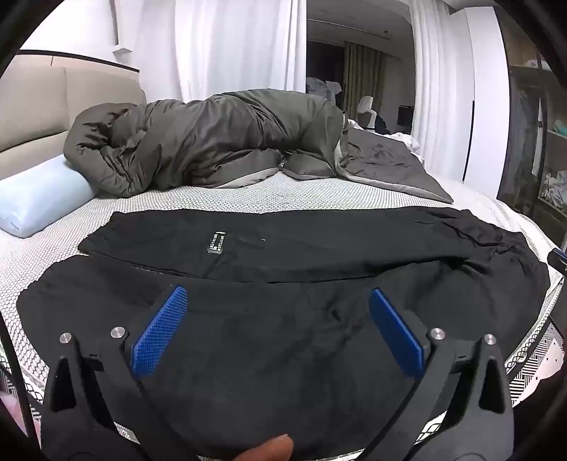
Compare the depth of the point at x=380, y=177 and the point at x=199, y=402. Which is farther?
[1] the point at x=380, y=177 [2] the point at x=199, y=402

1

Compare the depth of the point at x=214, y=71 and the point at x=307, y=305. Which is farther?
[1] the point at x=307, y=305 [2] the point at x=214, y=71

2

Compare the depth of the point at x=200, y=76 and the point at x=247, y=230. Which is farther?
[1] the point at x=200, y=76 [2] the point at x=247, y=230

1

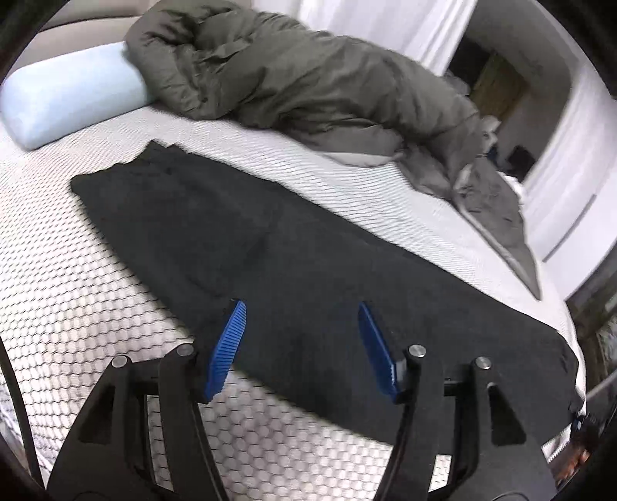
Compare the depth of the point at x=367, y=148 and the point at x=178, y=134. Which is farther?
[1] the point at x=178, y=134 [2] the point at x=367, y=148

2

Compare the depth of the point at x=419, y=104 and the point at x=493, y=291. Which is farther?
[1] the point at x=493, y=291 [2] the point at x=419, y=104

2

Compare the depth of the point at x=300, y=237 and the point at x=325, y=174. Which is farther?
[1] the point at x=300, y=237 [2] the point at x=325, y=174

2

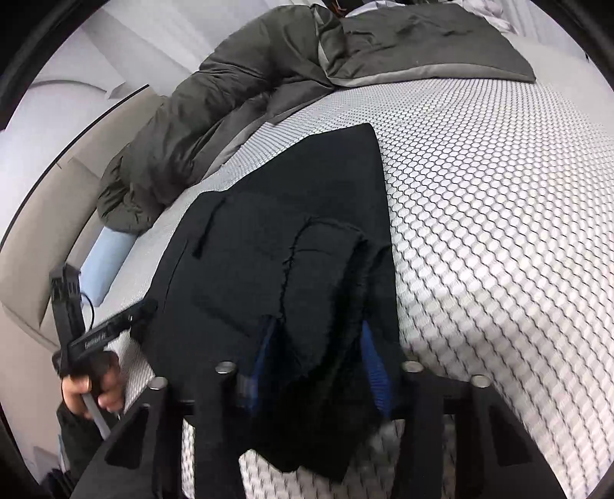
Compare the depth of the point at x=210, y=139 and the point at x=220, y=270. Which is farther?
[1] the point at x=210, y=139 [2] the point at x=220, y=270

1

Compare the depth of the point at x=375, y=347 and the point at x=408, y=451. Which is farther?
[1] the point at x=408, y=451 [2] the point at x=375, y=347

2

Compare the depth of the point at x=160, y=98 and the point at x=175, y=98. Which is farther?
[1] the point at x=160, y=98 [2] the point at x=175, y=98

1

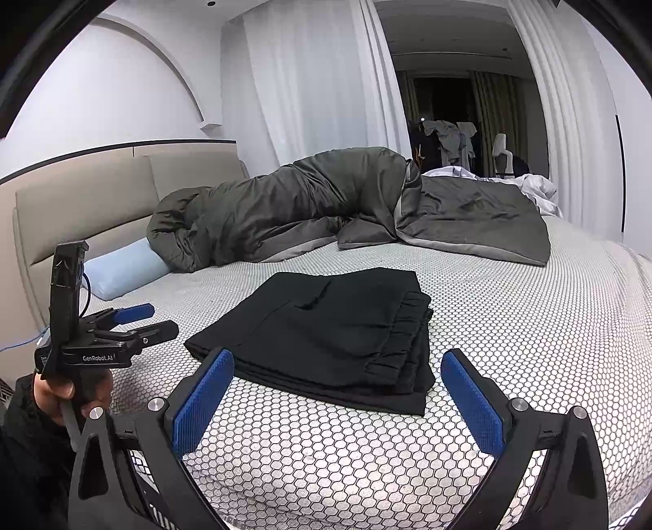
Compare the depth of the point at x=396, y=93 and the point at x=322, y=171. Which is farther?
[1] the point at x=322, y=171 [2] the point at x=396, y=93

2

Compare the depth of the point at x=471, y=265 and the point at x=472, y=235. Which is farther?
[1] the point at x=471, y=265 [2] the point at x=472, y=235

2

Compare the depth of the point at x=165, y=142 and the point at x=388, y=82. Which is farther?
[1] the point at x=165, y=142 [2] the point at x=388, y=82

2

